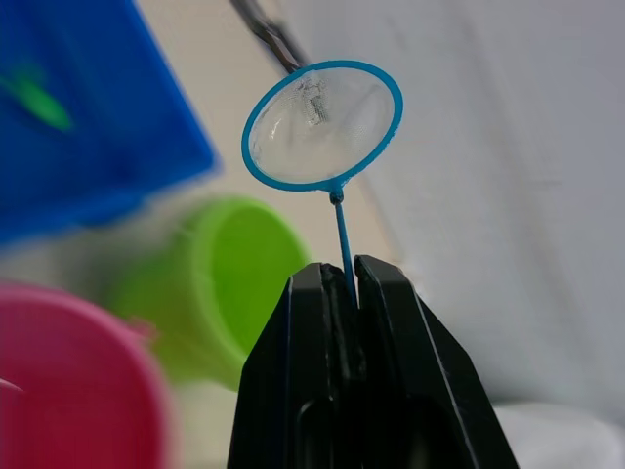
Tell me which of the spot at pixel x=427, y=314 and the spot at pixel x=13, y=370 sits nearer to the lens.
Should be the spot at pixel x=427, y=314.
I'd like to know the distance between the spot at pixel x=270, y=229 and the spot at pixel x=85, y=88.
roughly 162 millimeters
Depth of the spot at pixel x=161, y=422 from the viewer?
Estimated at 163 millimeters.
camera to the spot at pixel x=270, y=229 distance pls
It's roughly 247 millimeters from the lens.
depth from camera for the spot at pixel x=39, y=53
It's 252 millimeters away.
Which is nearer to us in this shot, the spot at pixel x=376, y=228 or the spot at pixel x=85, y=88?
It looks like the spot at pixel x=85, y=88 is nearer.
